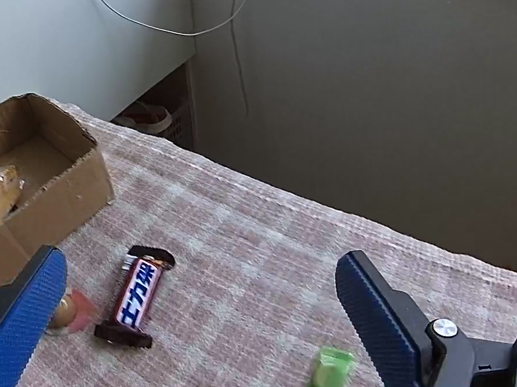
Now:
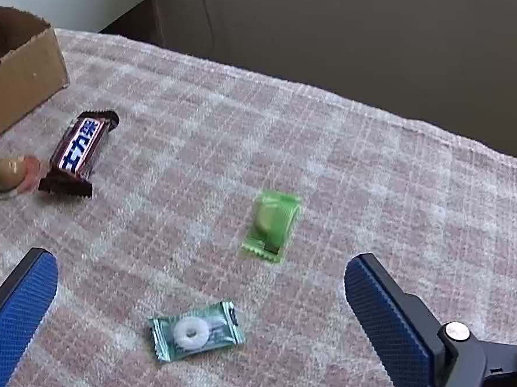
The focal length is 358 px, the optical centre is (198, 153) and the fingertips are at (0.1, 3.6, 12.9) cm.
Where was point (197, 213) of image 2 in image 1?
[258, 370]
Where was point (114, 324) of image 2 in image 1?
out of view
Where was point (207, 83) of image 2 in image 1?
[264, 216]
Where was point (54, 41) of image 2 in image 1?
[100, 159]
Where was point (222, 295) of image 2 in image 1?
out of view
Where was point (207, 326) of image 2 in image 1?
out of view
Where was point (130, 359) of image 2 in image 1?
out of view
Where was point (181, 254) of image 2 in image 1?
out of view
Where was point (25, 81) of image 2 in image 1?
[69, 205]
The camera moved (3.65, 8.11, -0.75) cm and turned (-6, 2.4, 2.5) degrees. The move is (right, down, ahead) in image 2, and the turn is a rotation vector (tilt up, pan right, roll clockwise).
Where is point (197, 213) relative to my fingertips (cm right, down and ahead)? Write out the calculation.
Same point in image 1: (258, 370)
Lens distortion: too large to triangulate
Estimated depth ≈ 22.3 cm
Right of the camera = (x - centre x) * depth / focal length = (197 - 198) * 22.3 / 358 = -0.1 cm
Down from the camera = (y - centre y) * depth / focal length = (213 - 153) * 22.3 / 358 = 3.7 cm
From the fingertips = (right, down, depth) - fingertips = (-0.1, 3.7, 22.3) - (0.1, 3.6, 12.9) = (-0.2, 0.1, 9.4) cm
Would the fingertips close on that exact spot? no
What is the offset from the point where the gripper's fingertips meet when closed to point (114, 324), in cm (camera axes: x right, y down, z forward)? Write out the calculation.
Same point in image 1: out of view, so can't triangulate
Estimated depth ≈ 17.8 cm
Right of the camera ≈ -4.6 cm
Down from the camera ≈ 9.4 cm
From the fingertips = (right, down, depth) - fingertips = (-4.6, 9.4, 17.8) - (0.1, 3.6, 12.9) = (-4.7, 5.8, 4.9) cm
Would the fingertips close on that exact spot? no
